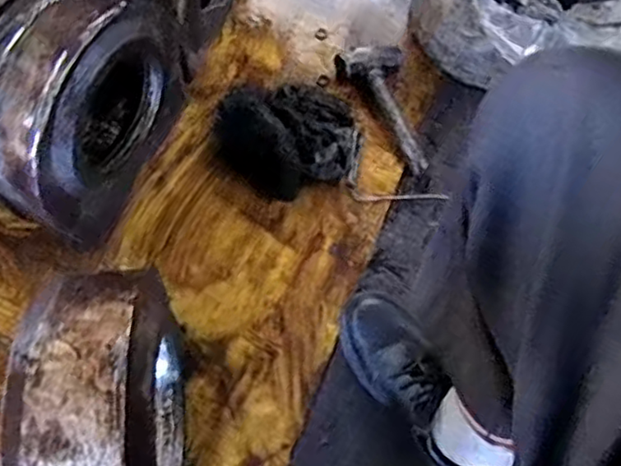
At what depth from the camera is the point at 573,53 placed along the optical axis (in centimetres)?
46.0

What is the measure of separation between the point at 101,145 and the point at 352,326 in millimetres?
418

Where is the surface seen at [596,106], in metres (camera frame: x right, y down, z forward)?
(0.192, -0.086, 0.438)

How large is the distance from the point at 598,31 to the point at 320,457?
2.076ft

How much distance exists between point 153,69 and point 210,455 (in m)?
0.484

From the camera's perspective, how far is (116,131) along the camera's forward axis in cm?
87.3

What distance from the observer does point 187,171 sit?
91.4 cm

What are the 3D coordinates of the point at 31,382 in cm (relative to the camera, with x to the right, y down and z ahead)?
(-22.6, 12.1, 51.9)

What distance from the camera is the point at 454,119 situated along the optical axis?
3.314ft

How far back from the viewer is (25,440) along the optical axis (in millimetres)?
505

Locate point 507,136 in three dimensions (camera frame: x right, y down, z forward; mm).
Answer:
(139, -69, 461)

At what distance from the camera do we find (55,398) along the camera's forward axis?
0.513 m

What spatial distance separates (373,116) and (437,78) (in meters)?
0.140

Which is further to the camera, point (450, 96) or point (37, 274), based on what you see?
point (450, 96)

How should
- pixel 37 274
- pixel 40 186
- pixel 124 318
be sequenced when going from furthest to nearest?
pixel 37 274, pixel 40 186, pixel 124 318

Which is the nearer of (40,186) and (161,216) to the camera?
(40,186)

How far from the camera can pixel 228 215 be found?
35.37 inches

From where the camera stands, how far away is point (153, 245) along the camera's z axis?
2.880 feet

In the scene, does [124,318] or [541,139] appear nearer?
[541,139]

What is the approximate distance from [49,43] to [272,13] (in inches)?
18.89

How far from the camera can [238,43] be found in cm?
101.7

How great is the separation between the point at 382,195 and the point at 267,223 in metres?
0.171

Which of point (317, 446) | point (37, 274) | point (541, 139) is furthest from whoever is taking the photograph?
point (37, 274)
